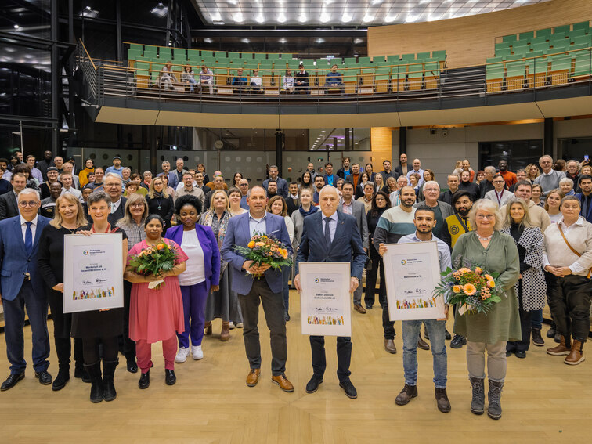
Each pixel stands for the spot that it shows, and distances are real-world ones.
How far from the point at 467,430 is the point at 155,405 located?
246cm

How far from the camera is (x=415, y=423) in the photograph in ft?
10.8

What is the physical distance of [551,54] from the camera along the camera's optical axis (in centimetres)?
1175

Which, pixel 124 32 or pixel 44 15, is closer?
pixel 44 15

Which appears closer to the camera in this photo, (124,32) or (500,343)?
(500,343)

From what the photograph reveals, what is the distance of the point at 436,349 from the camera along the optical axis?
347 centimetres

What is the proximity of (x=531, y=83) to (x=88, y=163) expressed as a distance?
11.9 metres

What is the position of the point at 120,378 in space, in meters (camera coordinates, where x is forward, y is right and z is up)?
(4.22, -1.64, -1.47)

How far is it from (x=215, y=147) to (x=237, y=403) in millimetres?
13301

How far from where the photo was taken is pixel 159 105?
44.5 feet

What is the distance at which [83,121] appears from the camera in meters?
15.4

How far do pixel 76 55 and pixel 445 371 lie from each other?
1626 cm

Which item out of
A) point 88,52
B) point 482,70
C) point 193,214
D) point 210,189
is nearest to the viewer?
point 193,214

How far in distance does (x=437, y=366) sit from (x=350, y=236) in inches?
49.8

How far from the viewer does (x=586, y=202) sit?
642 centimetres

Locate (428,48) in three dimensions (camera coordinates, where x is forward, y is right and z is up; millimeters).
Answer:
(17675, 5409, 7070)

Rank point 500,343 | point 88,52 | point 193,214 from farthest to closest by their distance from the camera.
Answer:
point 88,52
point 193,214
point 500,343

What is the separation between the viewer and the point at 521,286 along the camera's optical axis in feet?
14.7

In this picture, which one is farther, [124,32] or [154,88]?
[124,32]

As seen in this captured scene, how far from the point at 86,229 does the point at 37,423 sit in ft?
5.07

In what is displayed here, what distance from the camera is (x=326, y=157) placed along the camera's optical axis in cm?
1592

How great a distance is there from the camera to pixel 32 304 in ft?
13.2

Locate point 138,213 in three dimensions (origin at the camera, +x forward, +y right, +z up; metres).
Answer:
(4.21, -1.47, 0.08)
